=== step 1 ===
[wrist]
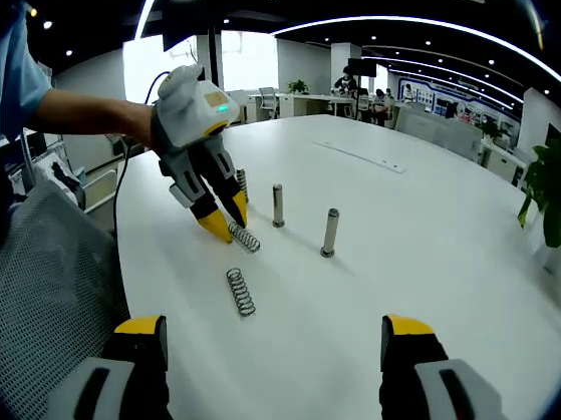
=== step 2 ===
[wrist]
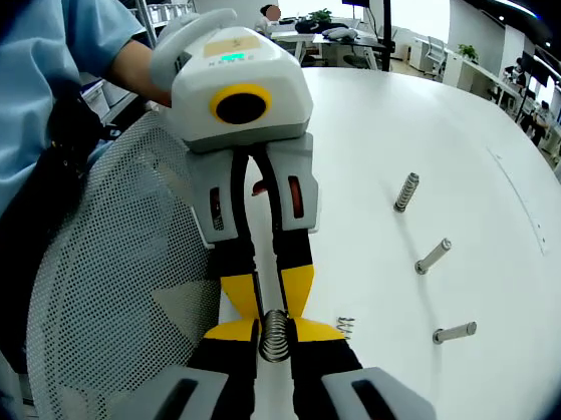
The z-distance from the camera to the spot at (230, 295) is 4.7 in.
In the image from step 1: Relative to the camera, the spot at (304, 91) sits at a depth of 159.2 in.
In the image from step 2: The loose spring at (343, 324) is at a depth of 6.7 in.
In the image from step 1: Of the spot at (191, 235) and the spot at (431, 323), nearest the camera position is the spot at (431, 323).
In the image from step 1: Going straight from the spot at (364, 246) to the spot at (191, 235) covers 9.0 in.
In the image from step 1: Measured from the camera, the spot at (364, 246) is 9.7 in away.
